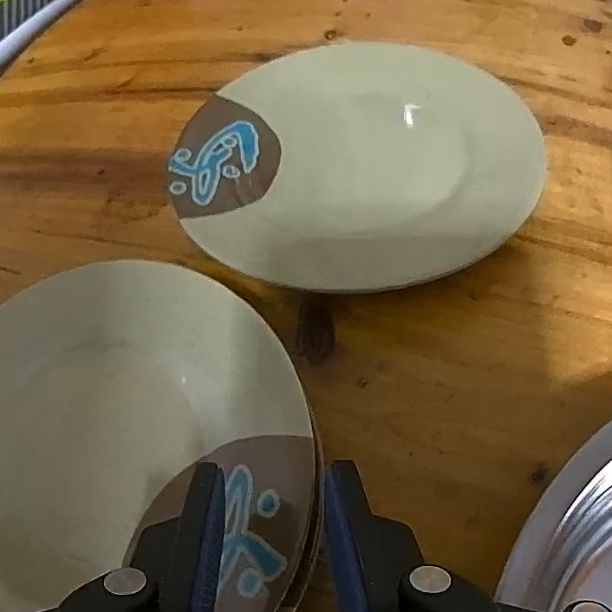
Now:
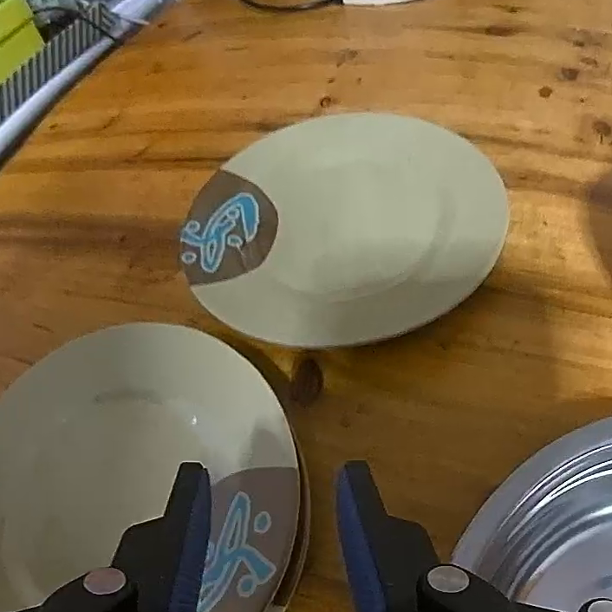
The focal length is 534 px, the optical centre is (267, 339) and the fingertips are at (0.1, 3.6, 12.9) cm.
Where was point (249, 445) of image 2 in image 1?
[249, 408]
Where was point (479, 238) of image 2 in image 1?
[511, 180]
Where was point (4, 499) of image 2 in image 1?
out of view
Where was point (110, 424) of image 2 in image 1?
[81, 380]
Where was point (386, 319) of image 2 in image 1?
[407, 263]
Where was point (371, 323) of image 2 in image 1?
[391, 267]
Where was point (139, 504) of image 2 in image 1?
[115, 473]
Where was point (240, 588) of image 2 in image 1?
[241, 585]
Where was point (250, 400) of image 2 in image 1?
[250, 354]
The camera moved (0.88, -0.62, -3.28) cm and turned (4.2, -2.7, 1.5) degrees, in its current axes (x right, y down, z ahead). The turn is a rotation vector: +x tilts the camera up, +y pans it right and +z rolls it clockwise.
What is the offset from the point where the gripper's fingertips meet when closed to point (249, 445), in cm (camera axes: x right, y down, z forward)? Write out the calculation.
Match in image 1: (249, 408)
Lens distortion: small
Corrected for the turn = (249, 408) rotated by (-4.2, 2.7, -1.5) degrees = (276, 448)
Disparity in x = 276 - 249 = 27 px
Pixels from centre = 276 - 267 = 9 px
Depth = (focal length * move right - pixels from centre * move ahead) / disparity = (534 * 0.88 - 9 * (-3.28)) / 27 = (469.92 - (-29.52)) / 27 = 499.44 / 27 = 18.5 cm
Right of the camera = (x - centre x) * depth / focal length = (249 - 267) * 18.5 / 534 = -0.6 cm
Down from the camera = (y - centre y) * depth / focal length = (445 - 339) * 18.5 / 534 = 3.7 cm
Offset = (right, down, depth) - fingertips = (-0.6, 3.7, 18.5) - (0.1, 3.6, 12.9) = (-0.7, 0.1, 5.6) cm
If I closed now, would that point be between the fingertips? no
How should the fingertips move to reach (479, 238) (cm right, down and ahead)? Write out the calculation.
Match in image 1: (511, 180)
Lens distortion: too large to triangulate
Depth ~ 20.5 cm
Right of the camera ~ 8.7 cm
Down from the camera ~ -4.2 cm
Offset = (right, down, depth) - fingertips = (8.7, -4.2, 20.5) - (0.1, 3.6, 12.9) = (8.6, -7.8, 7.6) cm
If I closed now, would that point be between the fingertips? no
